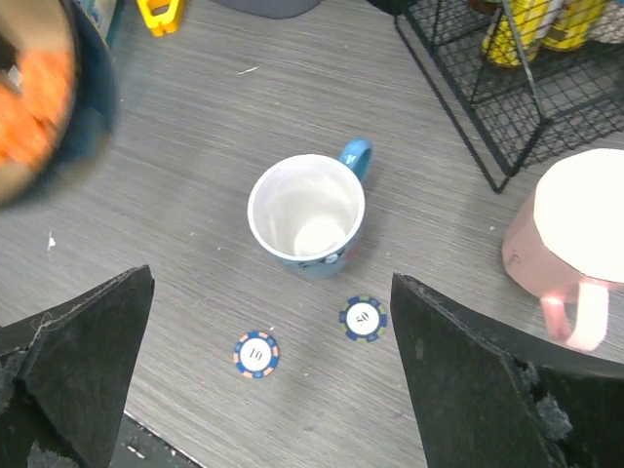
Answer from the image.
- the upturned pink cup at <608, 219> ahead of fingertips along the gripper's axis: 8 cm
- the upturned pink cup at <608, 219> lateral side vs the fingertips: right
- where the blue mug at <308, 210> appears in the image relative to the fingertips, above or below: above
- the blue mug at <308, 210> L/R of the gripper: right
